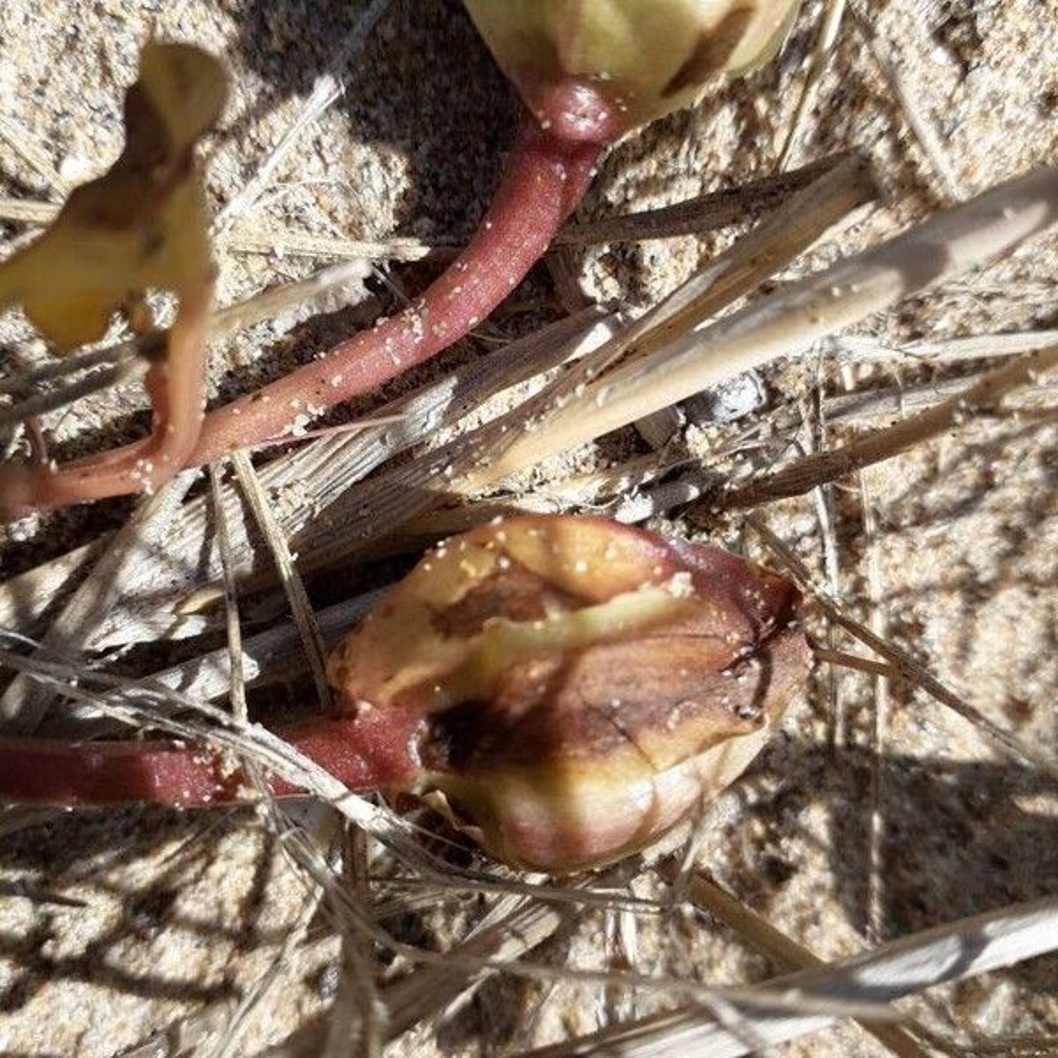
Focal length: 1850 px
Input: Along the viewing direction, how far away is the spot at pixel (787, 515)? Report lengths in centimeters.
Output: Depth: 8.8 cm.
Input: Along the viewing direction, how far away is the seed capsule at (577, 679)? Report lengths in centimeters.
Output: Depth: 7.0 cm.
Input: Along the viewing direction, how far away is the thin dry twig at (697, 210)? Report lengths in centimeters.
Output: Depth: 8.2 cm.
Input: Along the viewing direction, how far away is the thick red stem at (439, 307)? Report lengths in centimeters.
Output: Depth: 7.8 cm.
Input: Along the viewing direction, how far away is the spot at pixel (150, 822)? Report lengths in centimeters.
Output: Depth: 8.5 cm.
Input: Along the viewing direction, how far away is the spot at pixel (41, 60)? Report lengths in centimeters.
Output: Depth: 7.7 cm.
